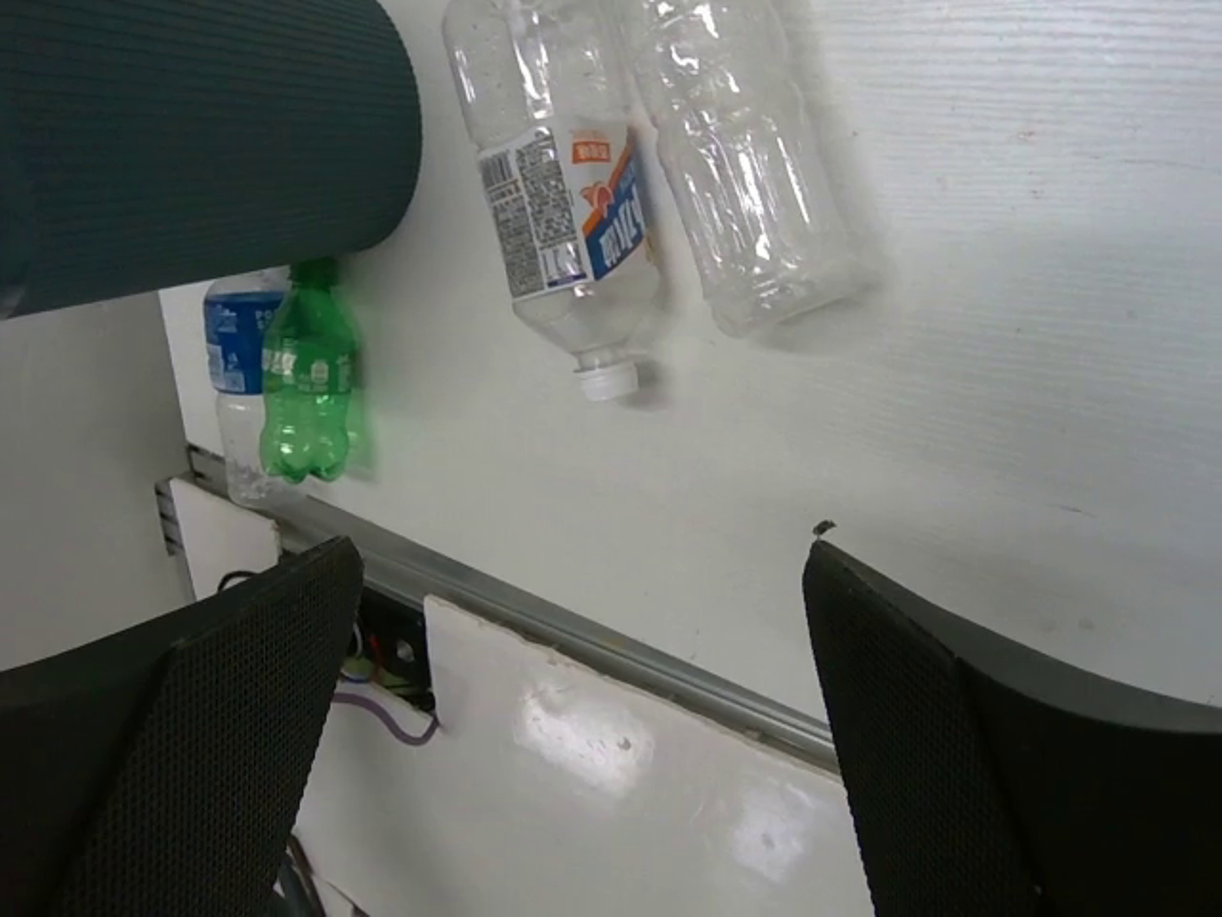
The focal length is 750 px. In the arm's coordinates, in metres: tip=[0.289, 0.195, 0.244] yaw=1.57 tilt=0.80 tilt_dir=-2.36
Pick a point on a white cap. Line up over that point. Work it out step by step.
White cap: pixel (608, 383)
Where the gripper would land: (908, 360)
Error right in the picture ≈ -0.131 m
Error up in the picture ≈ -0.021 m
Picture right, in the arm's axes = (cos(yaw), sin(yaw)) = (cos(1.57), sin(1.57)) = (0.001, 1.000)
Picture up, in the arm's axes = (-sin(yaw), cos(yaw)) = (-1.000, 0.001)
Move = error right * picture right + error up * picture up = -0.131 * (0.001, 1.000) + (-0.021) * (-1.000, 0.001) = (0.021, -0.131) m
Target = tip + move = (0.289, 0.195) + (0.021, -0.131) = (0.310, 0.064) m
Distance to move = sqrt(0.021^2 + (-0.131)^2) = 0.133 m
Lined up before the move (within 0.02 m)? 0.133 >= 0.02, so no
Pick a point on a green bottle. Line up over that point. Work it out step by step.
Green bottle: pixel (312, 348)
Where the gripper would land: (908, 360)
Error right in the picture ≈ -0.383 m
Error up in the picture ≈ -0.034 m
Picture right, in the arm's axes = (cos(yaw), sin(yaw)) = (cos(1.57), sin(1.57)) = (0.001, 1.000)
Picture up, in the arm's axes = (-sin(yaw), cos(yaw)) = (-1.000, 0.001)
Move = error right * picture right + error up * picture up = -0.383 * (0.001, 1.000) + (-0.034) * (-1.000, 0.001) = (0.034, -0.383) m
Target = tip + move = (0.289, 0.195) + (0.034, -0.383) = (0.323, -0.188) m
Distance to move = sqrt(0.034^2 + (-0.383)^2) = 0.385 m
Lined up before the move (within 0.02 m)? 0.385 >= 0.02, so no
